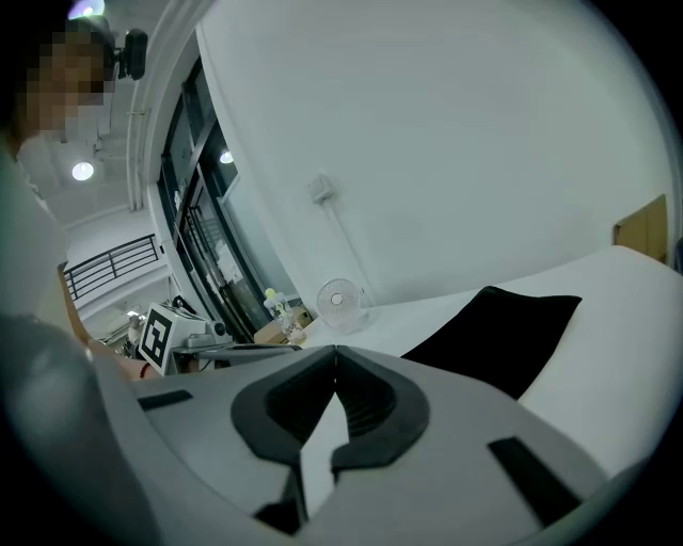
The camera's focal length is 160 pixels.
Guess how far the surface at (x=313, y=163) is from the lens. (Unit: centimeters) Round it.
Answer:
Around 58 centimeters.
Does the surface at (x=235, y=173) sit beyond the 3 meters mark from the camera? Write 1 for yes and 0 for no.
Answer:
0
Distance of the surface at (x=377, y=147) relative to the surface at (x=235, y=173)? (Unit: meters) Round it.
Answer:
Around 1.67 meters.
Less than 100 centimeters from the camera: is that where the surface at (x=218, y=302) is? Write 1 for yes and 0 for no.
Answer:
0
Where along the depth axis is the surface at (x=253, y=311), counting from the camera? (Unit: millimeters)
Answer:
Around 1934 millimeters.
